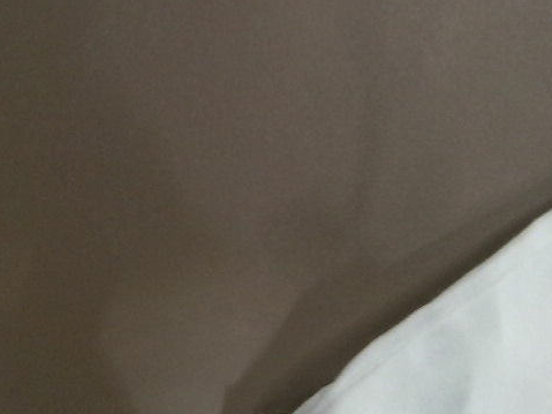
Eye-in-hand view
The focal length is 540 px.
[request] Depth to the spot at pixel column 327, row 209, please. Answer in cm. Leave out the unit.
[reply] 15.9
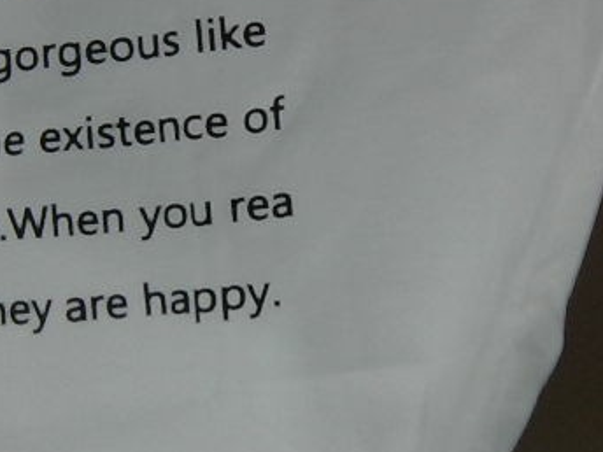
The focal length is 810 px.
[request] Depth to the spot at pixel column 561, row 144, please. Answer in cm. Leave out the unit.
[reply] 18.0
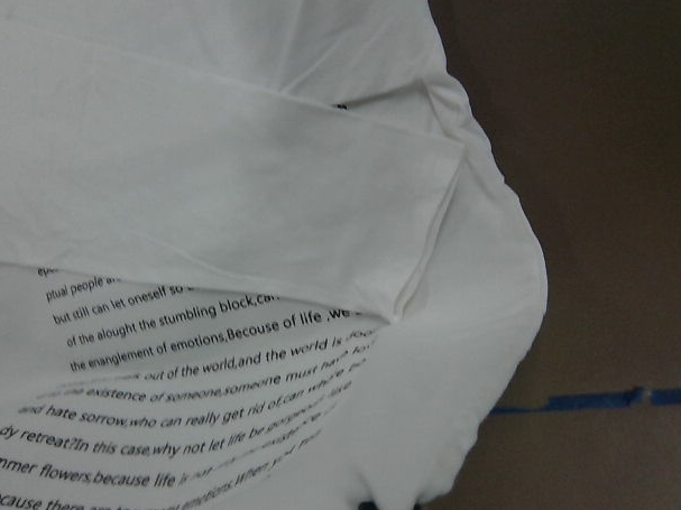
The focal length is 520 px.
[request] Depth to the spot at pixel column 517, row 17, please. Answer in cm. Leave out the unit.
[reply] 31.0
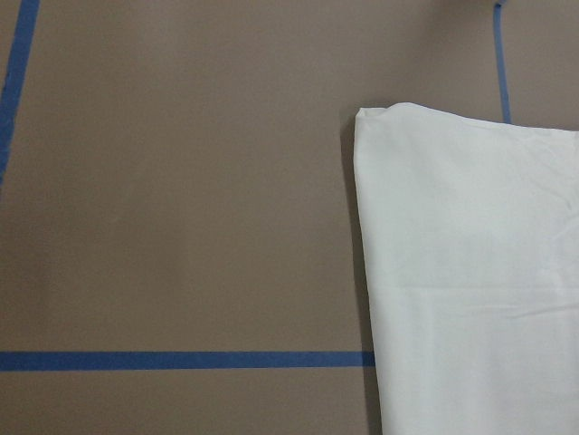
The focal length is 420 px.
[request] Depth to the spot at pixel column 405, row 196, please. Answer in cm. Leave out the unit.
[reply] 32.4
